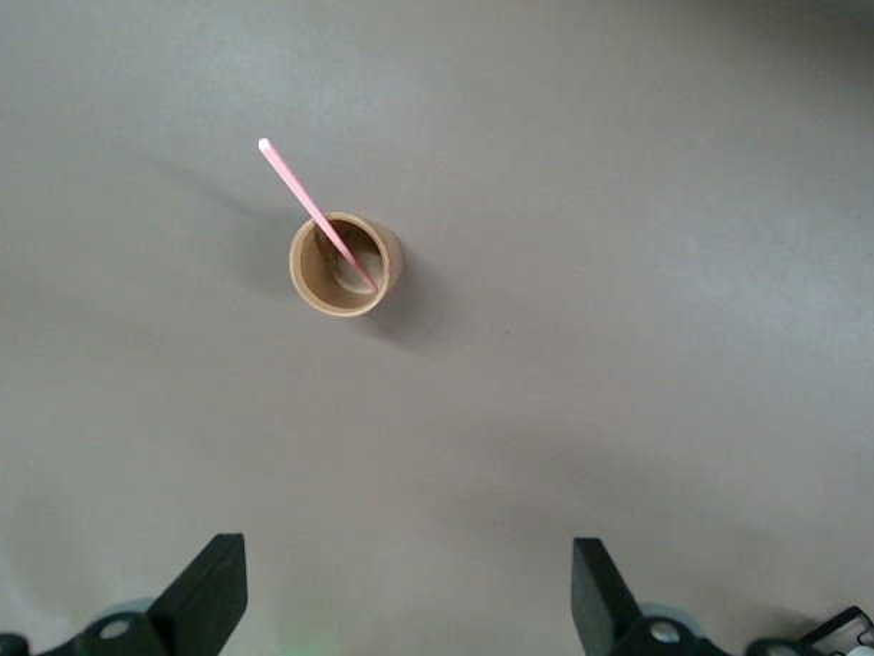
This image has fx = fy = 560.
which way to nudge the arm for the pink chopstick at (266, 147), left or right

Left.

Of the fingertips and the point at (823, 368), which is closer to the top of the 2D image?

The point at (823, 368).

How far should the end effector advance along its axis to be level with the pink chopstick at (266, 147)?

Approx. 20.4 centimeters.

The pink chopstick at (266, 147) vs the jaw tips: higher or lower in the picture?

Higher.

